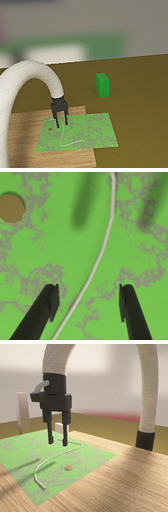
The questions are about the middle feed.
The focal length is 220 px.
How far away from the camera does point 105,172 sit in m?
0.183

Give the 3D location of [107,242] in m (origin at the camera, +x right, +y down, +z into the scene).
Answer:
(0.021, -0.013, 0.198)

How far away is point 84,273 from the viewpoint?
0.208 meters

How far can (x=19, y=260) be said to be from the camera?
8.24 inches

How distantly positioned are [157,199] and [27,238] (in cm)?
12.3

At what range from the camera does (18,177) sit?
0.190m

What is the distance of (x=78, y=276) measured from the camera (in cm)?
20.9

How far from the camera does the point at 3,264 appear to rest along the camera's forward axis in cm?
21.2

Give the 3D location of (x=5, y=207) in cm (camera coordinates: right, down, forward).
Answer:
(-6.8, -4.2, 19.5)

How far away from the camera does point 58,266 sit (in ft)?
0.682

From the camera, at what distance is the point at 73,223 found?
0.196 m

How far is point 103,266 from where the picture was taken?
20.4 cm

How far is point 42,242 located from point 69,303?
2.62 inches

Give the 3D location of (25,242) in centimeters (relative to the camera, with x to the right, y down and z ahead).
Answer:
(-5.4, -1.3, 20.4)
